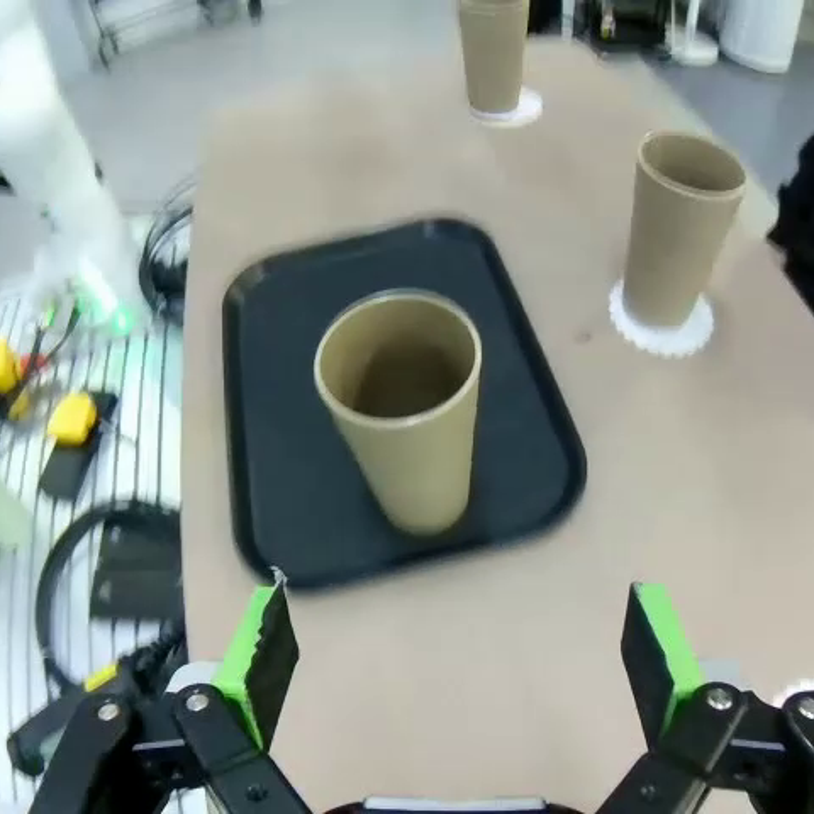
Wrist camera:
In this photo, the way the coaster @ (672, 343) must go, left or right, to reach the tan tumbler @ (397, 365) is left.
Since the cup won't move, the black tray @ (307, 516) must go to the right in the image to meet it.
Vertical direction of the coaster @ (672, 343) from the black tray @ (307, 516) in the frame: up
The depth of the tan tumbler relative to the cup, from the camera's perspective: closer.
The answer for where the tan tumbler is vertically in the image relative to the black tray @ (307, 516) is up.
